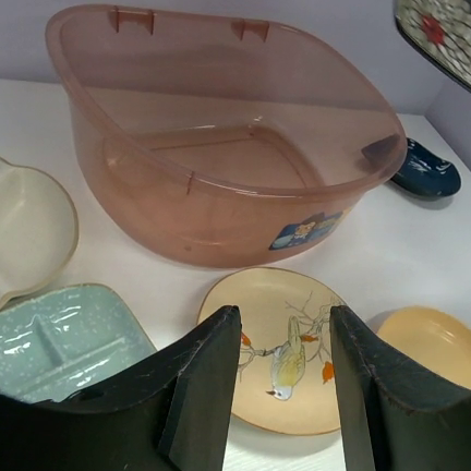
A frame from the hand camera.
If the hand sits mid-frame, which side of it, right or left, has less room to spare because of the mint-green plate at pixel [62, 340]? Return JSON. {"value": "left"}
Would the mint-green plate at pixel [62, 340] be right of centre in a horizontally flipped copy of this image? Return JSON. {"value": "yes"}
